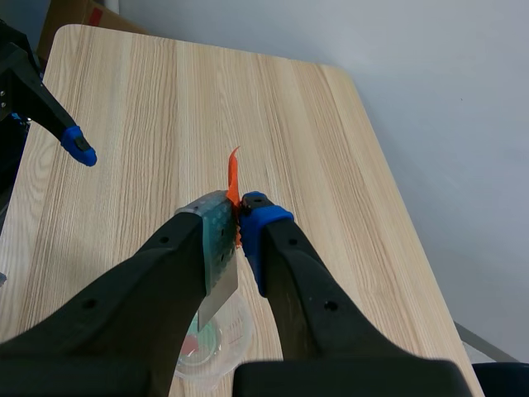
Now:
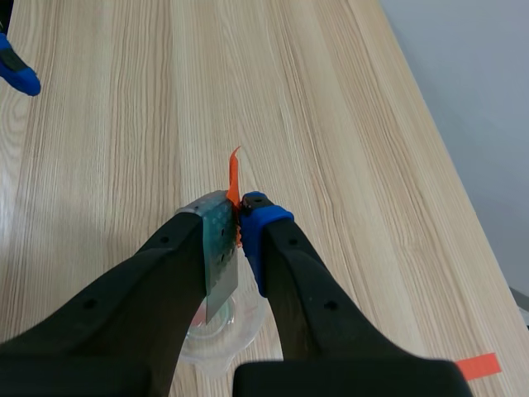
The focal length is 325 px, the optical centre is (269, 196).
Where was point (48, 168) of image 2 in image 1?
[66, 211]
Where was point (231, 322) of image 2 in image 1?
[217, 351]
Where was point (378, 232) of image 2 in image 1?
[345, 277]
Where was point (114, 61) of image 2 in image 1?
[127, 121]
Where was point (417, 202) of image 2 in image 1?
[379, 251]
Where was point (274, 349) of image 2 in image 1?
hidden
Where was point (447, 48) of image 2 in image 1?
[409, 120]
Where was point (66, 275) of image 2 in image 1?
hidden
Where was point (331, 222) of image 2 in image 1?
hidden
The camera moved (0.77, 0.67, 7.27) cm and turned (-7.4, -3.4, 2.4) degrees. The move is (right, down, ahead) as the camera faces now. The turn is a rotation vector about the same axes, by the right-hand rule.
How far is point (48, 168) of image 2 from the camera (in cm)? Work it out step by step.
Match in image 1: (66, 211)
Lens distortion: small
Without the rotation = (66, 211) rotated by (7.4, 3.4, -2.4) degrees = (92, 177)
Shift in x = 92 − 48 = 44 px
Pixels from centre = 92 − 269 = -177 px
Depth = (focal length × move right − pixels from centre × move ahead) ÷ shift = (325 × 0.77 − (-177) × 7.27) ÷ 44 = (250.25 − (-1286.79)) ÷ 44 = 1537.04 ÷ 44 = 34.9 cm
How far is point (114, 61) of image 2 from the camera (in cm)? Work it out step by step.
Match in image 1: (127, 121)
Lens distortion: small
Without the rotation = (127, 121) rotated by (7.4, 3.4, -2.4) degrees = (141, 83)
Shift in x = 141 − 114 = 27 px
Pixels from centre = 141 − 269 = -128 px
Depth = (focal length × move right − pixels from centre × move ahead) ÷ shift = (325 × 0.77 − (-128) × 7.27) ÷ 27 = (250.25 − (-930.56)) ÷ 27 = 1180.81 ÷ 27 = 43.7 cm
